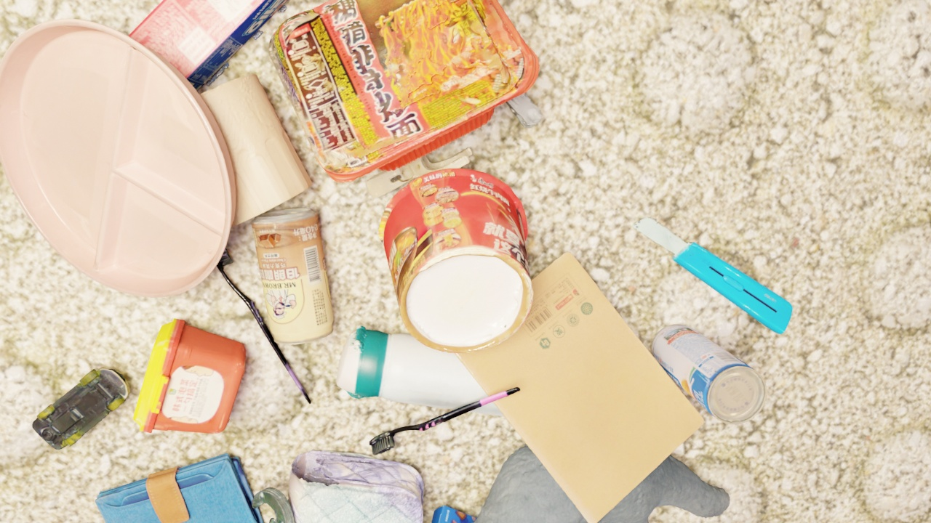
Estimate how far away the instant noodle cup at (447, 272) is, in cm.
57.3
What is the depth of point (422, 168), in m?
0.60
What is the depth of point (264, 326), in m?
0.63
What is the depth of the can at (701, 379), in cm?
62.8
